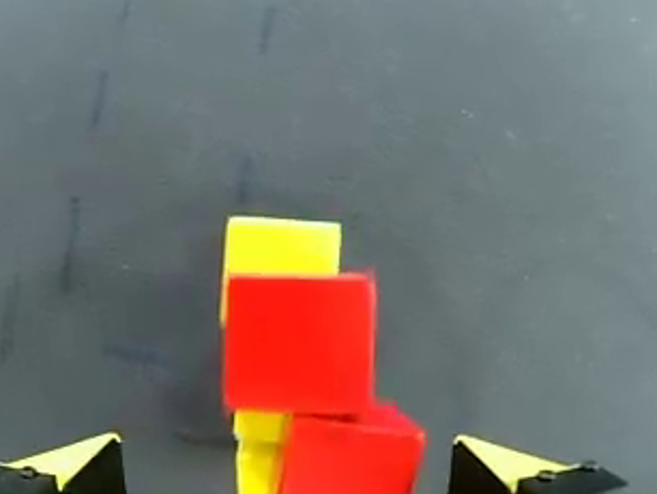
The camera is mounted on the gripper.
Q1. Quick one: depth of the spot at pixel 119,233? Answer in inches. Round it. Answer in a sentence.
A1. In camera coordinates, the spot at pixel 119,233 has a depth of 8 in.

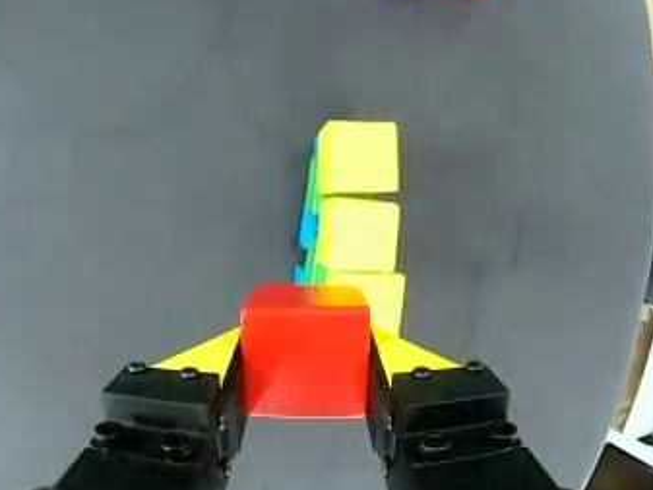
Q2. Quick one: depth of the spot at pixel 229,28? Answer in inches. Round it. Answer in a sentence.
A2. In camera coordinates, the spot at pixel 229,28 has a depth of 9 in.

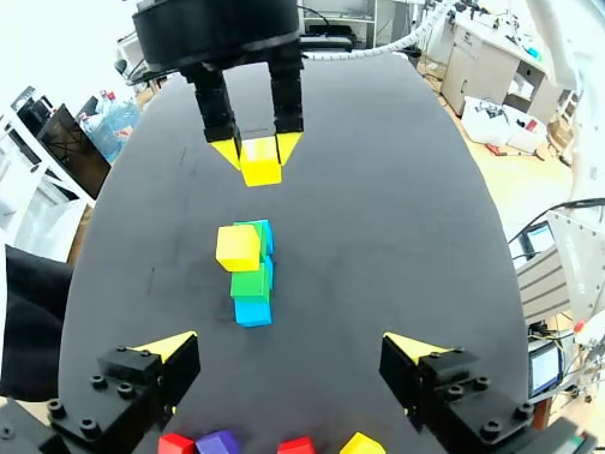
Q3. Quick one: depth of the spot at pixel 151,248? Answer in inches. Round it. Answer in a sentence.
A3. In camera coordinates, the spot at pixel 151,248 has a depth of 12 in.

